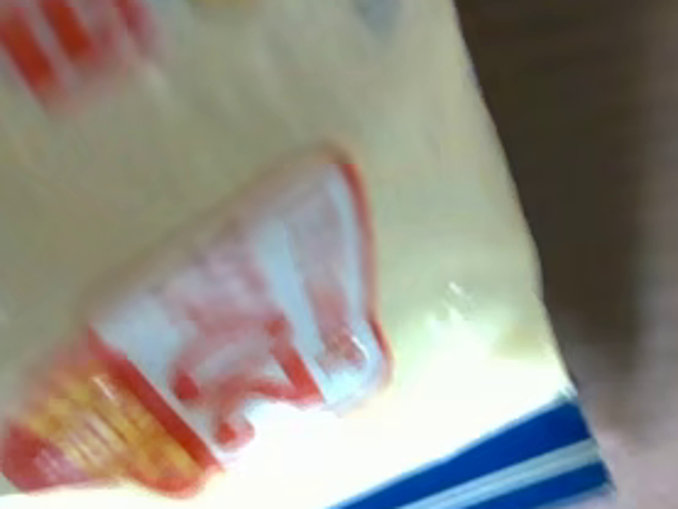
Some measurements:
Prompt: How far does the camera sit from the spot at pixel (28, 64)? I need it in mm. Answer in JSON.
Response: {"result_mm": 71}

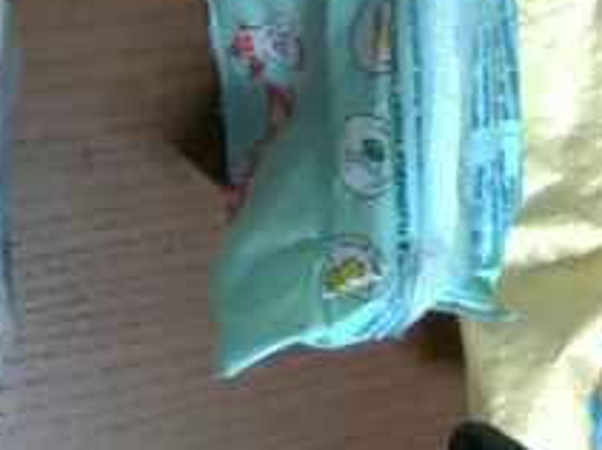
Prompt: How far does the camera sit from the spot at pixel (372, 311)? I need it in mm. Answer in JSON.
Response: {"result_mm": 150}

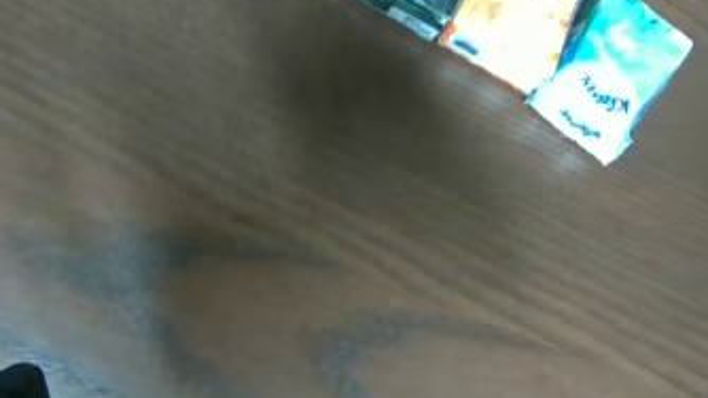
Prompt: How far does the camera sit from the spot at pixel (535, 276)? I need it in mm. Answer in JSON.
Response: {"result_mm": 309}

